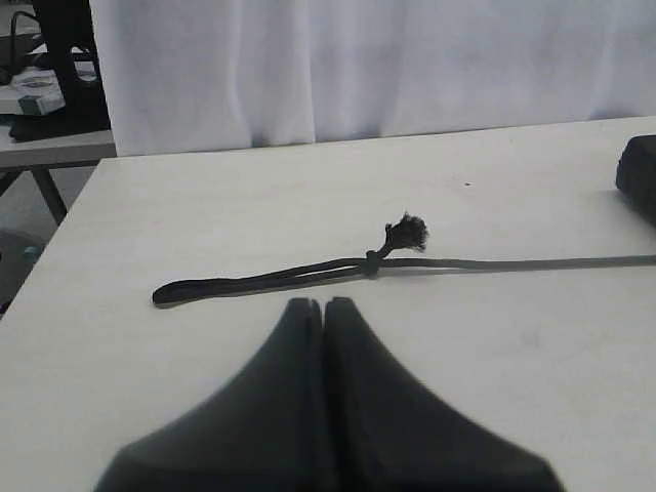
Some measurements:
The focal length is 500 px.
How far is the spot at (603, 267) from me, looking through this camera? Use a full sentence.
From where the picture was taken, the spot at (603, 267) is about 43.4 centimetres away.
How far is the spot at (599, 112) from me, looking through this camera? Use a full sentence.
From where the picture was taken, the spot at (599, 112) is about 71.9 centimetres away.
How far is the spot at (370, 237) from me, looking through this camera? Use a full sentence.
From where the picture was taken, the spot at (370, 237) is about 48.7 centimetres away.
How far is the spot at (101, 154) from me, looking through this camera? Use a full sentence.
From where the picture was taken, the spot at (101, 154) is about 69.9 centimetres away.
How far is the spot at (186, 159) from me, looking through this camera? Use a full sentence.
From where the picture was taken, the spot at (186, 159) is about 65.6 centimetres away.
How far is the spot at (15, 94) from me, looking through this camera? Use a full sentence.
From where the picture was taken, the spot at (15, 94) is about 76.2 centimetres away.
